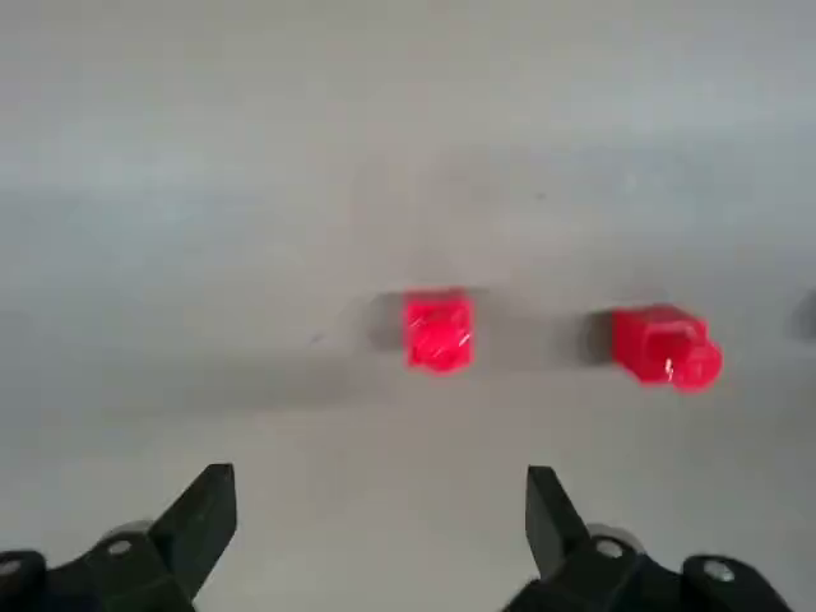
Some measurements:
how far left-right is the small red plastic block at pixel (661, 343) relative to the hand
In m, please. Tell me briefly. Close to 0.133m right.
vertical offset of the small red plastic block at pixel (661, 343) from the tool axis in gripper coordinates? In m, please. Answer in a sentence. Move the gripper 0.023m up.
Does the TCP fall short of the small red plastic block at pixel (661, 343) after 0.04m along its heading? yep
